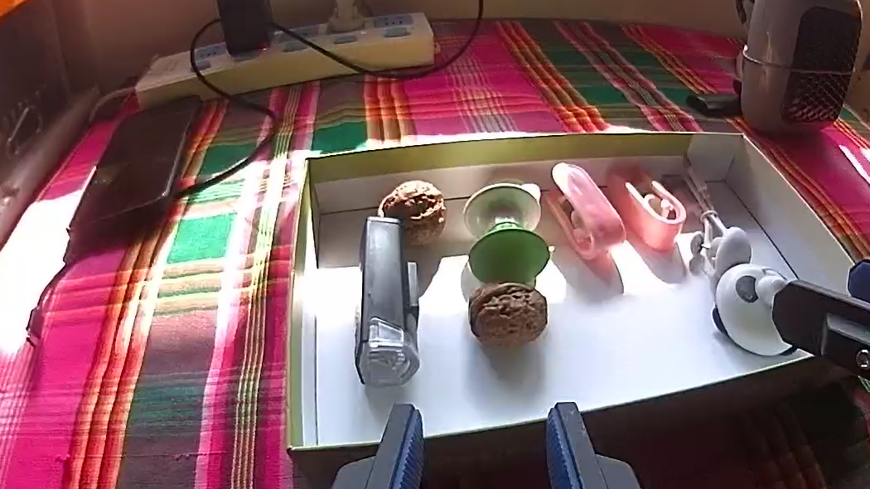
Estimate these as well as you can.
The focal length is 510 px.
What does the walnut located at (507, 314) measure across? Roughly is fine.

About 29 mm.

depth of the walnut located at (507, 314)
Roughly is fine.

About 184 mm.

